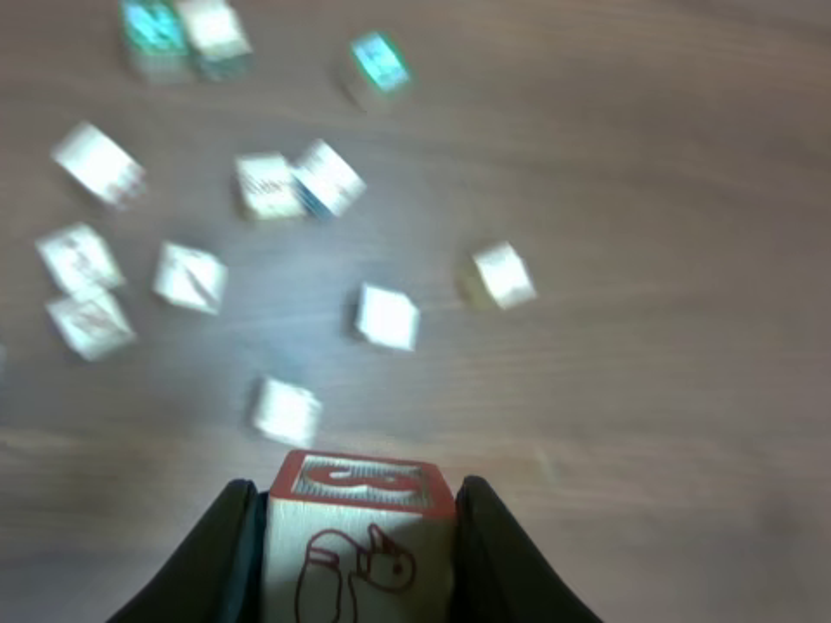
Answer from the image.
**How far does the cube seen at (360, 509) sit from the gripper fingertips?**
about 1.5 cm

